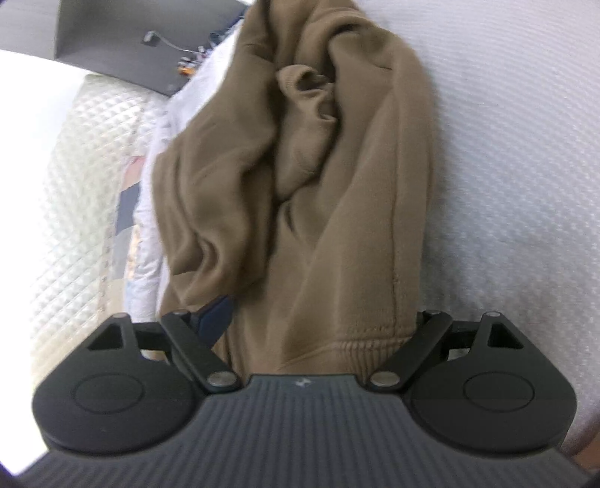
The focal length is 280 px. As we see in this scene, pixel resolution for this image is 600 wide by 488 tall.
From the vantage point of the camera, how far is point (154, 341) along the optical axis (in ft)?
0.263

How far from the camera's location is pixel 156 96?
3.688 feet

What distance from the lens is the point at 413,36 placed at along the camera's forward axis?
197mm

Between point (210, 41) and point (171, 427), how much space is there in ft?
5.438

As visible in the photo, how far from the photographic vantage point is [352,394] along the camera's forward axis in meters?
0.052

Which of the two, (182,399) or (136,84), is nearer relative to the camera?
(182,399)

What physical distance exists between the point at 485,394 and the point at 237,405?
0.175ft

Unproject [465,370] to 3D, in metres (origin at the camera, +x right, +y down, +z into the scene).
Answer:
(0.038, 0.031, 0.054)

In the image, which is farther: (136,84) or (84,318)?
(136,84)

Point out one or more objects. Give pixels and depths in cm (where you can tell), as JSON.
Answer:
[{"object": "quilted white cover", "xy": [75, 169], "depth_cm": 84.6}, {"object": "ribbed hem", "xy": [360, 349]}, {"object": "sheet", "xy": [506, 150]}]

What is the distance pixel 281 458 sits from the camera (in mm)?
36

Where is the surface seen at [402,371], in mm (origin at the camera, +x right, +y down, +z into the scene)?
(24, 32, 60)

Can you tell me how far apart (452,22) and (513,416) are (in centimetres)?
27.8

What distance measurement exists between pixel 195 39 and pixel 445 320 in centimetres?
168.2

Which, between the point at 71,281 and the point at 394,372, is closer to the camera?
the point at 394,372

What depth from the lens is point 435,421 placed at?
4.2 cm

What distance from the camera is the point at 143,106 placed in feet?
3.524

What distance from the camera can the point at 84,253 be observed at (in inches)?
33.18
